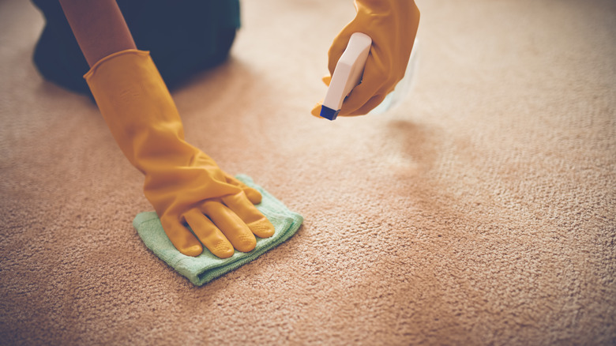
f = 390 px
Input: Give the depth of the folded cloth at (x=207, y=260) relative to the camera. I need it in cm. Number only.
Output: 39.9
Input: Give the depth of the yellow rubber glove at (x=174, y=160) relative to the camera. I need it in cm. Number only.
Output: 44.5
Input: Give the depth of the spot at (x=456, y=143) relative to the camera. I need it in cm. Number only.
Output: 54.3
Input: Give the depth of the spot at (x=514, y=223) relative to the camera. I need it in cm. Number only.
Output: 43.7
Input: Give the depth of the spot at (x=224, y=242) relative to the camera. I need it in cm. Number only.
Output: 41.3
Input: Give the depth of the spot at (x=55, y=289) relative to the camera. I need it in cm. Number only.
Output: 39.6
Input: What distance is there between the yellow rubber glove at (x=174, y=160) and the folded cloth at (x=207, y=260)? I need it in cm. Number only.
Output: 12.2
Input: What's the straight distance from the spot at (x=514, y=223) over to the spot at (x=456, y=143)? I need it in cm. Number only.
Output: 14.6
